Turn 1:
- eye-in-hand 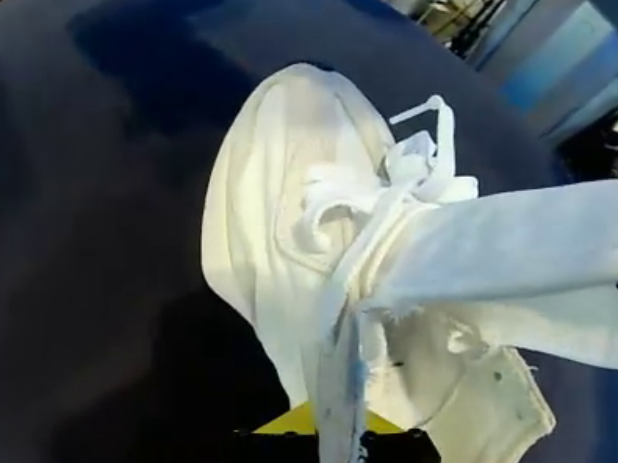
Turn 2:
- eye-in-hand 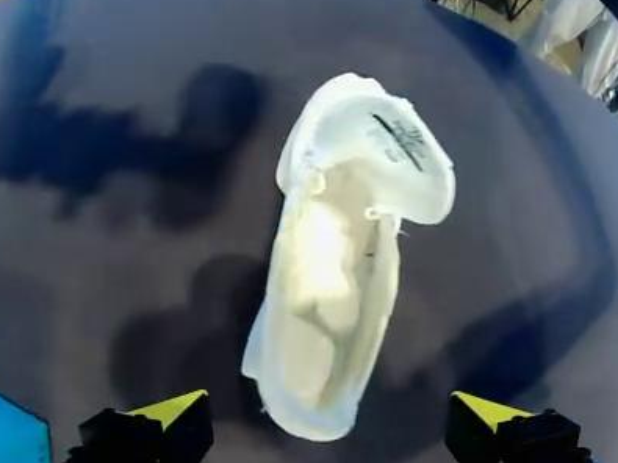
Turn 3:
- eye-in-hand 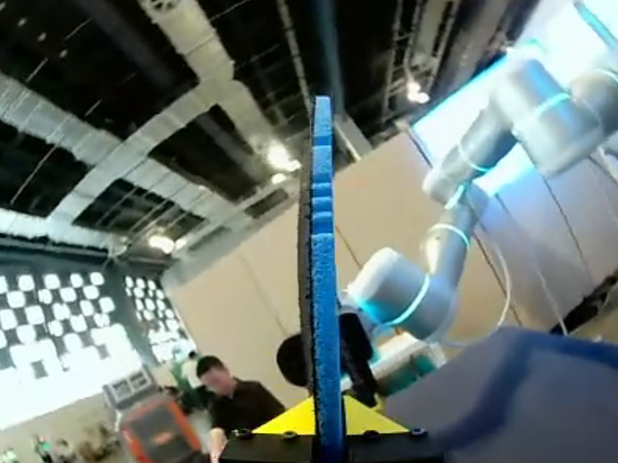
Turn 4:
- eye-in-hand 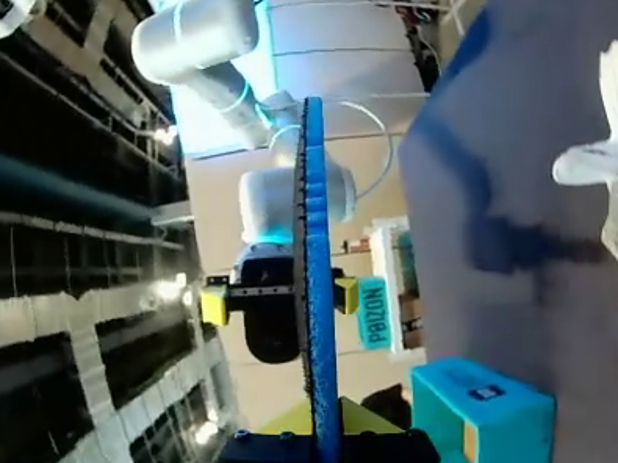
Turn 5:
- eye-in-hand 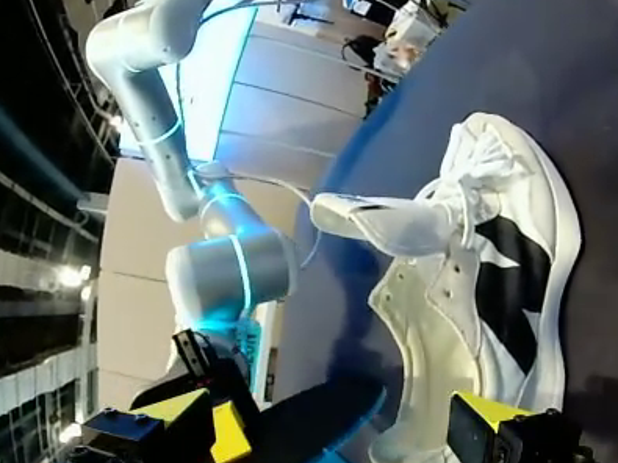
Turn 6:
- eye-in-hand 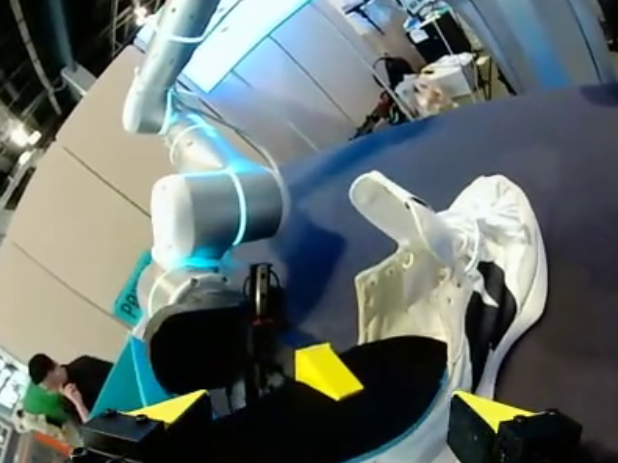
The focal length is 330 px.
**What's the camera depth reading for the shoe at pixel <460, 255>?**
7.9 in.

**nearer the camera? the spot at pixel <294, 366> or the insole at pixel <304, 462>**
The insole at pixel <304, 462>.

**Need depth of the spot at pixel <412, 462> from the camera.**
6.3 in.

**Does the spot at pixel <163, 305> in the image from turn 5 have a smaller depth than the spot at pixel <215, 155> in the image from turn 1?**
No.

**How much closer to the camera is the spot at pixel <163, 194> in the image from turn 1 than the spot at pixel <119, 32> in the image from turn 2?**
3.6 in.

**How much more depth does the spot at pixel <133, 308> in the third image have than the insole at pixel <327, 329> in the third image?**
268.6 in.

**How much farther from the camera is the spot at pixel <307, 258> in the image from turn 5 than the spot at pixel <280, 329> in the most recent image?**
26.0 in.

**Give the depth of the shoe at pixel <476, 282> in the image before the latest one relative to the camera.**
6.5 in.

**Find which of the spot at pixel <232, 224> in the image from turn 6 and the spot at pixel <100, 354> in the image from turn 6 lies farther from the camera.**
The spot at pixel <100, 354> in the image from turn 6.

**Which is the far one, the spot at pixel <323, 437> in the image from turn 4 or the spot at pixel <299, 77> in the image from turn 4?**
The spot at pixel <299, 77> in the image from turn 4.

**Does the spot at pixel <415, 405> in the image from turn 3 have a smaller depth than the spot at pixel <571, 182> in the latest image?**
No.

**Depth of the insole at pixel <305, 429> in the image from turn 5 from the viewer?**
5.7 in.

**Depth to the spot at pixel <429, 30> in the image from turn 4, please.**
85.2 in.

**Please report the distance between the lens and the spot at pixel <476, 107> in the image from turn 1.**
13.6 in.

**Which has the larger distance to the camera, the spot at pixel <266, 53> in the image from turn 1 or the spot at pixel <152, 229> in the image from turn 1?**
The spot at pixel <266, 53> in the image from turn 1.

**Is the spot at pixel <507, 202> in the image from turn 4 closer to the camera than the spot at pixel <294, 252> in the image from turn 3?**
Yes.

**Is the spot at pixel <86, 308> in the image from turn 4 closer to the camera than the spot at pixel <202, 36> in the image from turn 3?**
No.

